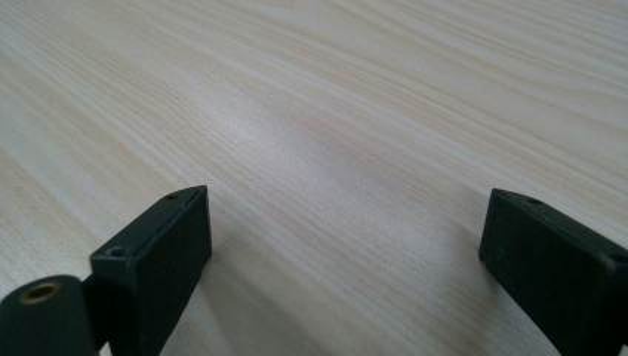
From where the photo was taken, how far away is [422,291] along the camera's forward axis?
96mm

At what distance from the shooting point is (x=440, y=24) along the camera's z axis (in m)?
0.15

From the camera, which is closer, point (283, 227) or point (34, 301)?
point (34, 301)

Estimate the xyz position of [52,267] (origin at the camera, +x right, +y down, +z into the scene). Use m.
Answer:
(-0.082, 0.028, 0.101)

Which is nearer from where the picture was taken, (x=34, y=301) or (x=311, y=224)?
(x=34, y=301)

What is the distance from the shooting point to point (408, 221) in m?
0.11

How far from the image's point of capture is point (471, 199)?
0.11 m

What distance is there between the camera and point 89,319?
5.2 centimetres

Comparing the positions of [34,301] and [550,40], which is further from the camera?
[550,40]

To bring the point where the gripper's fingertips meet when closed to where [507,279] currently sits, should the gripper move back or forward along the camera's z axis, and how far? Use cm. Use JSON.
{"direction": "back", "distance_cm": 3.4}

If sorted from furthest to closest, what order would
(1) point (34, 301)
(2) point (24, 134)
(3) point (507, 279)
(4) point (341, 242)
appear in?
(2) point (24, 134)
(4) point (341, 242)
(3) point (507, 279)
(1) point (34, 301)

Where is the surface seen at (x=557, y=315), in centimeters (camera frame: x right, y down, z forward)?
(4.9, 2.7, 6.3)

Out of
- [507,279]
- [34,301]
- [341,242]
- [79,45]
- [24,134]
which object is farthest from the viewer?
[79,45]

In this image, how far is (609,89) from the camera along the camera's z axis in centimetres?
13.0

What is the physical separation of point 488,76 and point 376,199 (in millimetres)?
76

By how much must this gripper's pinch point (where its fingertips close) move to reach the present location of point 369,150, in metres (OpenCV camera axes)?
(0.012, -0.019, 0.006)

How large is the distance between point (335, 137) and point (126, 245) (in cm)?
8.1

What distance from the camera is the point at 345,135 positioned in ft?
0.40

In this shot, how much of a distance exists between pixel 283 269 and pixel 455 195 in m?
0.06

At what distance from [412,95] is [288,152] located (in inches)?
2.20

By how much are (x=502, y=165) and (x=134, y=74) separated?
0.15m

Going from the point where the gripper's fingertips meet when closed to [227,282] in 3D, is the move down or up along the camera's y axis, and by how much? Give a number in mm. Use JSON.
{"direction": "down", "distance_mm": 23}

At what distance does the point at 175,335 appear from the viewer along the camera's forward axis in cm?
9.1

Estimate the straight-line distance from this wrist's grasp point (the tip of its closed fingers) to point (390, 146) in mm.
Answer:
29

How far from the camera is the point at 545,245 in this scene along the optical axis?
0.07m

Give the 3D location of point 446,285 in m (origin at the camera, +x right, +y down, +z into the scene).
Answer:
(0.041, 0.032, 0.097)
